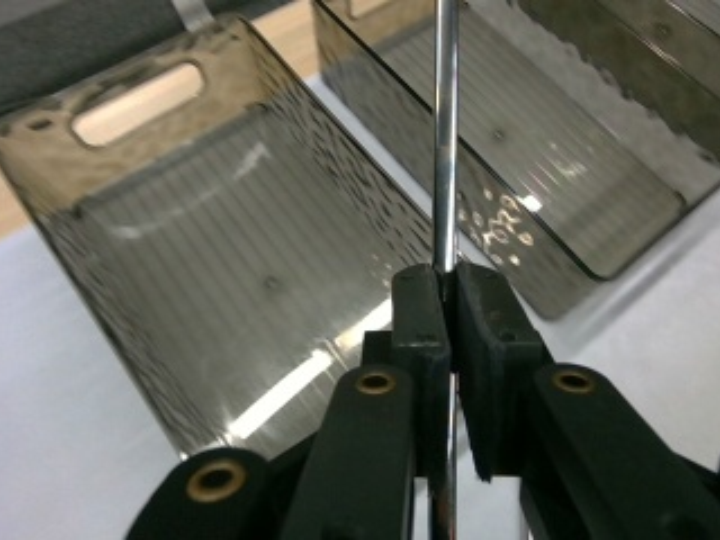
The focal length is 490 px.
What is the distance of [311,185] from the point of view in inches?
13.42

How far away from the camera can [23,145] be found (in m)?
0.29

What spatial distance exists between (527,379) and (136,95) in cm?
32.4

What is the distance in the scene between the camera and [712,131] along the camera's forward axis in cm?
28.8

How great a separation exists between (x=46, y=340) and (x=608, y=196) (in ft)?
1.23

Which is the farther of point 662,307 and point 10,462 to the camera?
point 662,307

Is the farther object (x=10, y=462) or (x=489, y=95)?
(x=489, y=95)

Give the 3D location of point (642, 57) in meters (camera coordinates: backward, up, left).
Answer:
(-0.301, 0.139, -0.184)

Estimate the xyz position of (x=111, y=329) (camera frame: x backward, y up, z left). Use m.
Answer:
(-0.232, -0.027, 0.112)

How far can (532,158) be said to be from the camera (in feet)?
1.14

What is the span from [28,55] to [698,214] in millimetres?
1512

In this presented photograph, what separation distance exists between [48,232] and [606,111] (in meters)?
0.36

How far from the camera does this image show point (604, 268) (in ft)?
1.03

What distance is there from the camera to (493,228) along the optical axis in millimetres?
287

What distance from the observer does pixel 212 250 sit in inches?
12.74

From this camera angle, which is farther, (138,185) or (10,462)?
(138,185)

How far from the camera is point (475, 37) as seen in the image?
39.7cm
